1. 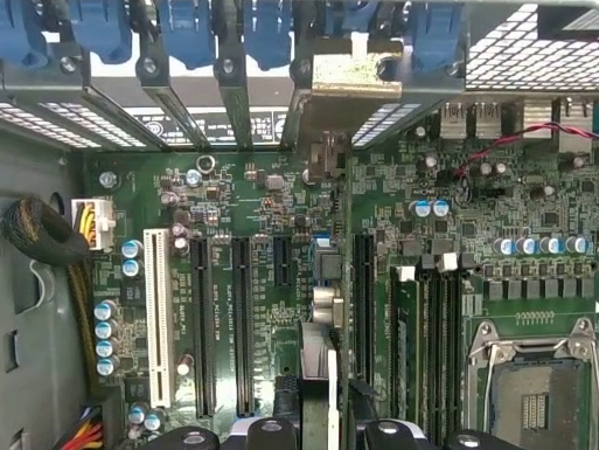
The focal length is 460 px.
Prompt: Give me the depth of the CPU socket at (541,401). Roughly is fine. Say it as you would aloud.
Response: twenty-four centimetres

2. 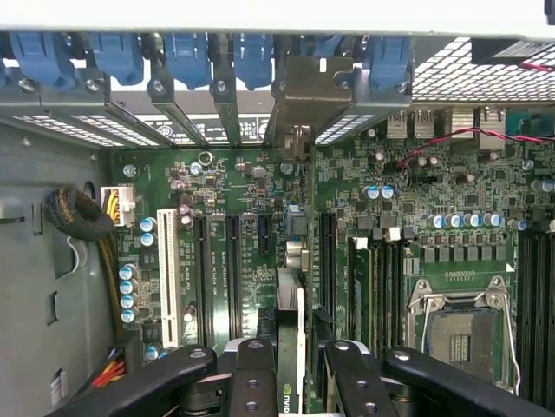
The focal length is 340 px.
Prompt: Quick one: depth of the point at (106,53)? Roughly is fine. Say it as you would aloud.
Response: ten centimetres

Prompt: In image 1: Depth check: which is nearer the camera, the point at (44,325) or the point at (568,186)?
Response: the point at (44,325)

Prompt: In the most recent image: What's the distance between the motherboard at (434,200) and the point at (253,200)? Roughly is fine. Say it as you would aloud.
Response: twelve centimetres

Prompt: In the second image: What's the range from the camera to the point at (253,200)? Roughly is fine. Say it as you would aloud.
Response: twenty-two centimetres

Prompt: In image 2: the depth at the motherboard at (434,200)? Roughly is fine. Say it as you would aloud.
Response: twenty-three centimetres

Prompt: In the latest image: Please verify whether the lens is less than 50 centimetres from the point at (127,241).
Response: yes

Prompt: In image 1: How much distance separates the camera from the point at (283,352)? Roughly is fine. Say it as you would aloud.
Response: twenty-three centimetres

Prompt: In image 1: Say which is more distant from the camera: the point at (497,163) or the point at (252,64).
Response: the point at (497,163)

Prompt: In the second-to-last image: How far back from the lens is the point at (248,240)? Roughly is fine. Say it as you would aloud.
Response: twenty-three centimetres

